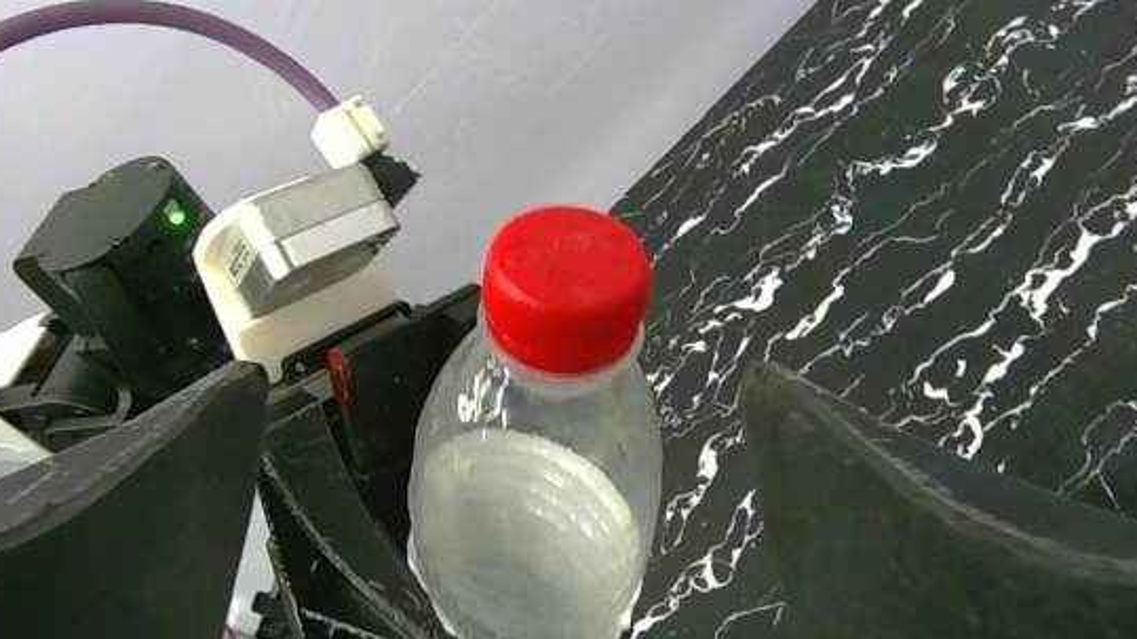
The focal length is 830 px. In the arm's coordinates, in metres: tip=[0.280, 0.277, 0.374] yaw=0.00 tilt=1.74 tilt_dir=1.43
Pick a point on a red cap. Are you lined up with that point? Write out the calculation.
Red cap: at (568, 283)
Where the gripper would land if lowered vertically: below the picture
Offset right in the picture ≈ 0.018 m
Offset up in the picture ≈ 0.011 m
Picture right, in the arm's axes = (cos(yaw), sin(yaw)) = (cos(0.00), sin(0.00)) = (1.000, 0.000)
Picture up, in the arm's axes = (-sin(yaw), cos(yaw)) = (0.000, 1.000)
Move = offset right × picture right + offset up × picture up = 0.018 × (1.000, 0.000) + 0.011 × (0.000, 1.000) = (0.018, 0.011) m
Target = tip + move = (0.280, 0.277) + (0.018, 0.011) = (0.298, 0.288) m
Length of the move = √(0.018² + 0.011²) = 0.021 m
Lined up (within 0.02 m)? 0.021 ≥ 0.02, so no
